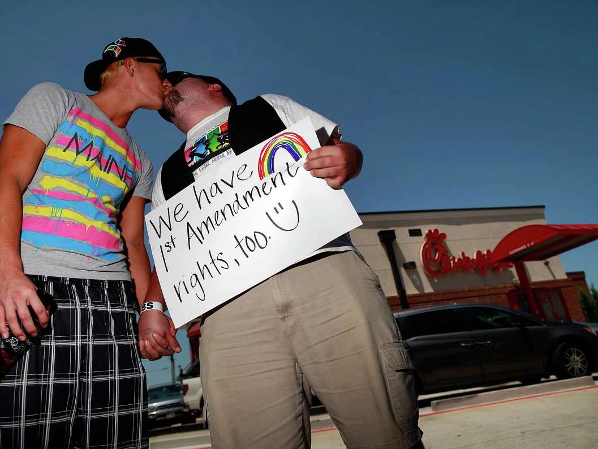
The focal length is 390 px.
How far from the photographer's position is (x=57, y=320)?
59.3 inches

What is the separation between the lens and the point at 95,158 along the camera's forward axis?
1.82 meters

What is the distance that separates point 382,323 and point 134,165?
1.55 metres

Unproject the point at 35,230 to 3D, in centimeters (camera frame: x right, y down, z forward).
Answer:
(-109, 2, 156)

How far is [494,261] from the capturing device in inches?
552

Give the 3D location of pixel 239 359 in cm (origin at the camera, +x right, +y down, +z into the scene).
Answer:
(-24, 55, 156)

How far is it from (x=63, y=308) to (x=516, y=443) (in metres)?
3.64

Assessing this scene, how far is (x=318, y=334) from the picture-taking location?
151 cm

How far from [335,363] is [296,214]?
61 cm

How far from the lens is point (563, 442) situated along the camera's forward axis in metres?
3.16

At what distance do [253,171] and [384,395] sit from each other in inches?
41.9

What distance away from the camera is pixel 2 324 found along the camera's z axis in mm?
1273

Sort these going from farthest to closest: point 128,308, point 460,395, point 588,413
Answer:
point 460,395 → point 588,413 → point 128,308

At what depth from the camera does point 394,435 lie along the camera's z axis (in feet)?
4.56

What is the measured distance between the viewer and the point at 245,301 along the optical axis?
5.35 feet

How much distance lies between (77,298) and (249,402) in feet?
2.72

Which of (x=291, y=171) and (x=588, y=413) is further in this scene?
(x=588, y=413)

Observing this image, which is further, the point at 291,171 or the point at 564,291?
the point at 564,291

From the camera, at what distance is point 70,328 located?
1.52 m

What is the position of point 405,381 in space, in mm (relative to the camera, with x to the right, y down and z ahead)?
(401, 592, 1475)

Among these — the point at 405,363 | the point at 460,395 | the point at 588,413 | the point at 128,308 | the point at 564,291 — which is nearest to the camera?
the point at 405,363

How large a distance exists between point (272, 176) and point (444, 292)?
16.1 metres

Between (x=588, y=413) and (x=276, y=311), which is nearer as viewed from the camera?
(x=276, y=311)
